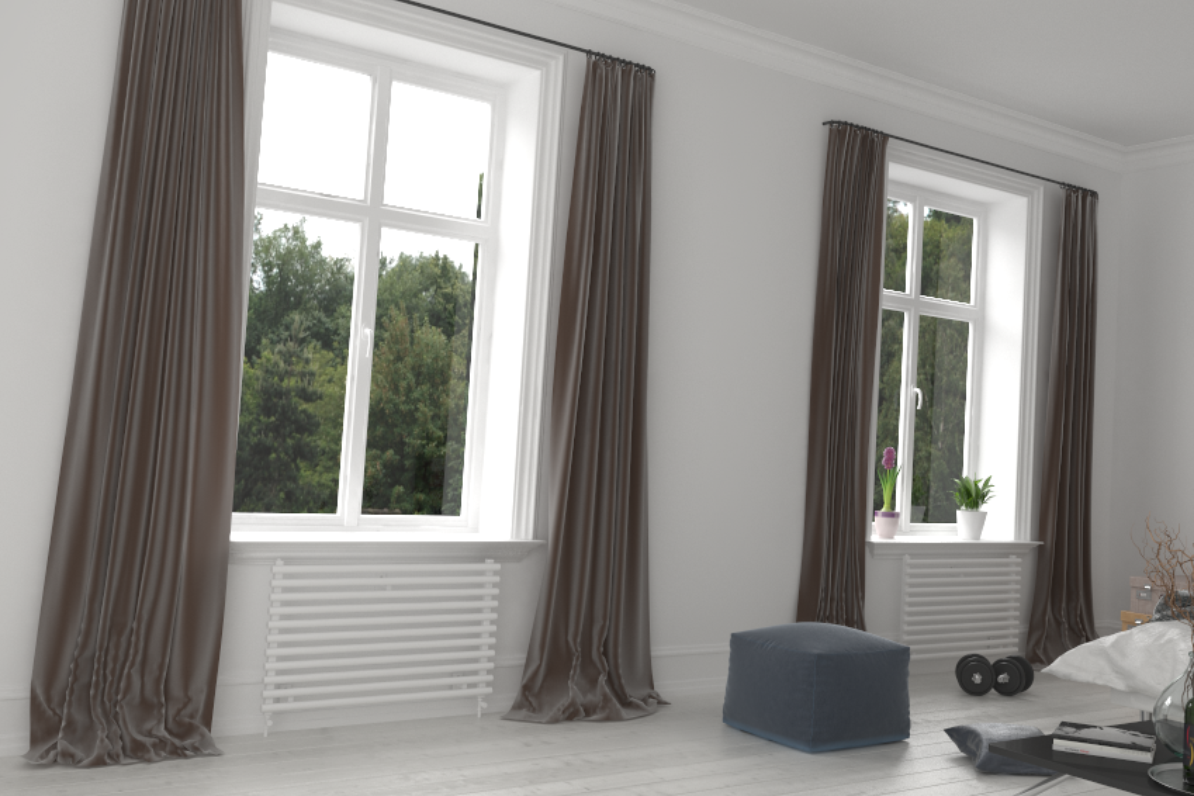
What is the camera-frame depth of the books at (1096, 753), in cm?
344.5
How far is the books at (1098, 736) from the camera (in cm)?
345.5
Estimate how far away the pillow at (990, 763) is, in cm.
453.6
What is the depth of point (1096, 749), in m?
3.442
